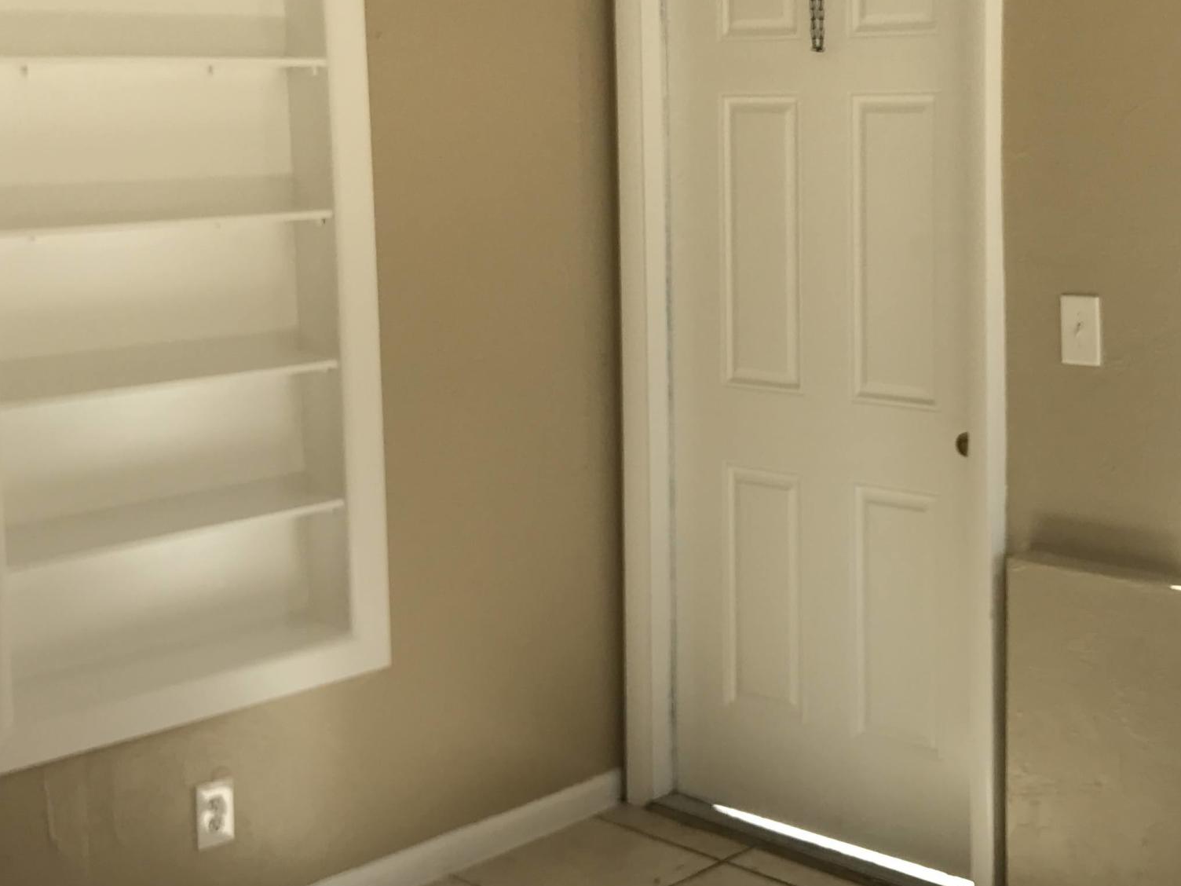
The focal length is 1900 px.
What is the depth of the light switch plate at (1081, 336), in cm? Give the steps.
Endpoints: (1080, 295), (1081, 367)
Actual size ≈ 13.1 cm
Size in the image = √((1081 - 1080)² + (367 - 295)²) = 72 px
Distance from the camera = focal length × actual size / size in the image = 1900 × 13.1 / 72 = 345.7 cm
